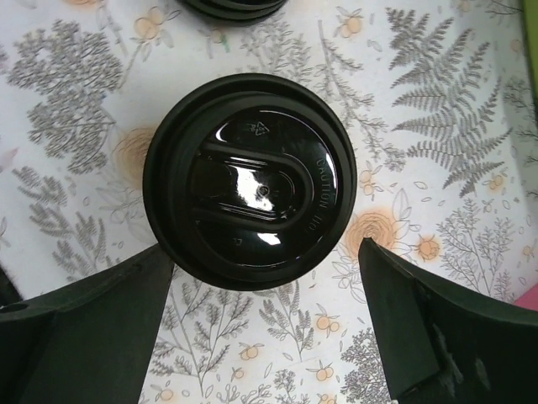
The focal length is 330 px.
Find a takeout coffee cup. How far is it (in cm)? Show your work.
Pixel: (252, 178)
Endpoints: (249, 73), (249, 289)
Span in the image = 289 − 73 = 216 px
Actual span ≈ 8.3 cm
Depth = focal length × actual span / span in the image = 330 × 8.3 / 216 = 12.7 cm
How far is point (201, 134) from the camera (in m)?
0.113
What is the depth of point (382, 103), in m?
0.239
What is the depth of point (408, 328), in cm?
9.8
